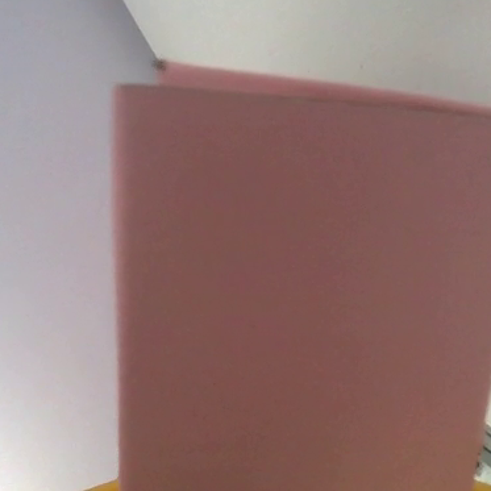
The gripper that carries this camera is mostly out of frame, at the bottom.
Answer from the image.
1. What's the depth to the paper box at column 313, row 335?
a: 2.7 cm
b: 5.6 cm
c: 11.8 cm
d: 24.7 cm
b: 5.6 cm
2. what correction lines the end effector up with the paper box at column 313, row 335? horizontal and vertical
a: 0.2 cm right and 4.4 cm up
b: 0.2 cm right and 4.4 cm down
a: 0.2 cm right and 4.4 cm up
